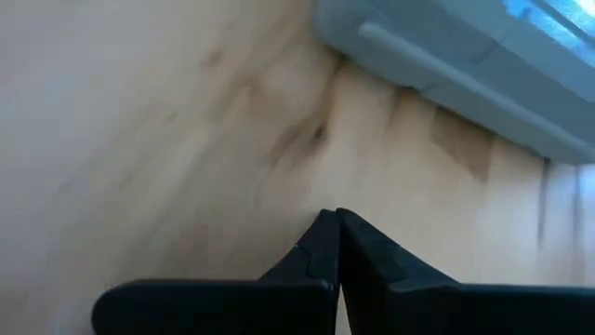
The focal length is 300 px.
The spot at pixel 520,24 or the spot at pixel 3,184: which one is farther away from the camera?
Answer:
spot at pixel 520,24
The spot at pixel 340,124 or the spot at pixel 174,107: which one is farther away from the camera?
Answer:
spot at pixel 340,124
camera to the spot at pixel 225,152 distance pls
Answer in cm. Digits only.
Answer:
9.7
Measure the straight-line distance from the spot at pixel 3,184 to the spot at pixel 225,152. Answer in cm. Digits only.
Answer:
5.5
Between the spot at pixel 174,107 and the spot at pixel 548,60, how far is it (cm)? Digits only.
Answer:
13.4
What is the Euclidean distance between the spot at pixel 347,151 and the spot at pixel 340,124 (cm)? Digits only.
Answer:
1.1
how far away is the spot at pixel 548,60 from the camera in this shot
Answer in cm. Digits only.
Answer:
11.0
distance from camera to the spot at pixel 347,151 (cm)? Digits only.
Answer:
11.7
